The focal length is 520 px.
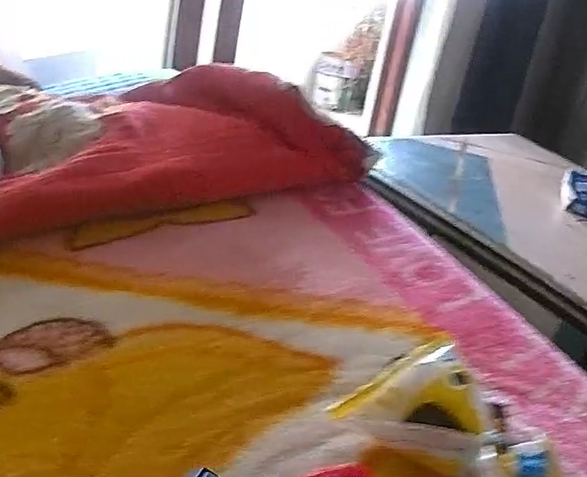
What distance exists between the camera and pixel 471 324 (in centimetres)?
34.4

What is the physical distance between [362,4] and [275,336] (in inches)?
110.02

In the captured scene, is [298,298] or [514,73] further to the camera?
[514,73]

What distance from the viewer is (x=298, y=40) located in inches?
107.49

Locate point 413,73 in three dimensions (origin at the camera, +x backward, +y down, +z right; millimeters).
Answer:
(-1895, -644, 426)

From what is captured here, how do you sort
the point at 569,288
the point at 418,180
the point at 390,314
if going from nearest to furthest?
1. the point at 390,314
2. the point at 569,288
3. the point at 418,180

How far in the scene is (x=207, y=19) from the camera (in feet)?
5.182

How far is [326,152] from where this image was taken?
0.503 meters

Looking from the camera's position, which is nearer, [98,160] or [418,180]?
[98,160]

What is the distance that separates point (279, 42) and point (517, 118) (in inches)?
51.44

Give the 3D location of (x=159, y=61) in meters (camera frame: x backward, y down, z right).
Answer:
(-1.581, -0.573, -0.454)

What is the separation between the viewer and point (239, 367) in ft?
0.949

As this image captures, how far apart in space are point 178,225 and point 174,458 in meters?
0.234

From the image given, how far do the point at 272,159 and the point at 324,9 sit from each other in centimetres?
239.3

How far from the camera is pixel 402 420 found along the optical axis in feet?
0.797

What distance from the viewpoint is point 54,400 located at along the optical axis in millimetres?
253

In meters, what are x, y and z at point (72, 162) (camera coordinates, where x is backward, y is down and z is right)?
(-0.421, -0.072, -0.195)

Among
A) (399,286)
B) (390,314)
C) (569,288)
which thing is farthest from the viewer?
(569,288)

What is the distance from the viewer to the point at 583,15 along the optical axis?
184.5cm

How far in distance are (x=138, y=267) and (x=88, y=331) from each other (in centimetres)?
7.6

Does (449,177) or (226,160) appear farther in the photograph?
(449,177)

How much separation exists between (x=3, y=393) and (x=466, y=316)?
0.310 meters

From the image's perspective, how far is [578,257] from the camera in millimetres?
778
